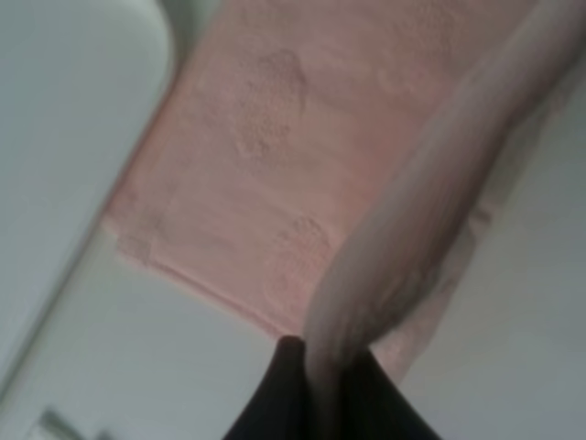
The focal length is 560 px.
In this image, the depth of the spot at pixel (58, 385) is roughly 9.2 inches.
In this image, the depth of the spot at pixel (535, 321) is roughly 8.4 inches.
Measured in 3D, the distance from the spot at pixel (204, 27) to the spot at pixel (58, 385) is 6.3 inches.
From the look of it, the spot at pixel (75, 302) is 9.3 inches from the camera.
The range from the camera to the spot at pixel (309, 228) is 8.8 inches.
The picture puts the spot at pixel (505, 366) at a depth of 8.4 inches.
